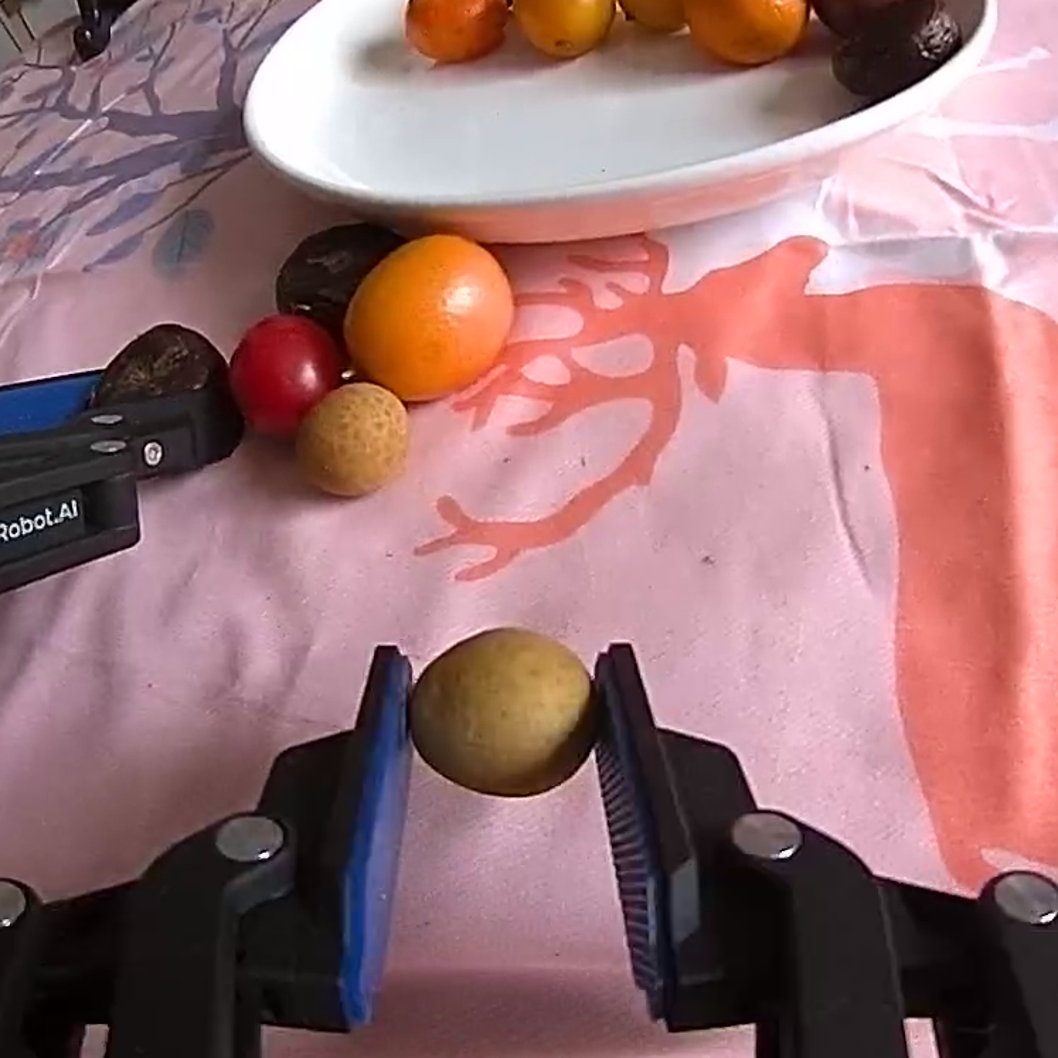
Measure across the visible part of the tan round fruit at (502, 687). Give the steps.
Real size ~ 2.2 cm
Edge pixels: (502, 629), (502, 795)
Size in the image = 795 - 629 = 166 px
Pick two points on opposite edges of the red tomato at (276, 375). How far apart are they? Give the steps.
Real size ~ 2.8 cm
Edge pixels: (243, 413), (321, 326)
Size in the image = sqrt((321 - 243)**2 + (413 - 326)**2) = 117 px
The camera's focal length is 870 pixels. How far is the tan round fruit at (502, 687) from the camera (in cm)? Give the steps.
Distance from the camera = focal length * real size / size in the image = 870 * 2.2 / 166 = 11.5 cm
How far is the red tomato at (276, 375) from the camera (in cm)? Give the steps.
Distance from the camera = focal length * real size / size in the image = 870 * 2.8 / 117 = 20.8 cm
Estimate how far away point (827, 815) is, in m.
0.126
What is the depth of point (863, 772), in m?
0.128
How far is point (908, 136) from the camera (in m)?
0.225
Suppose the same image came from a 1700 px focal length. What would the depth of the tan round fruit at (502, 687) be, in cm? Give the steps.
Distance from the camera = focal length * real size / size in the image = 1700 * 2.2 / 166 = 22.5 cm
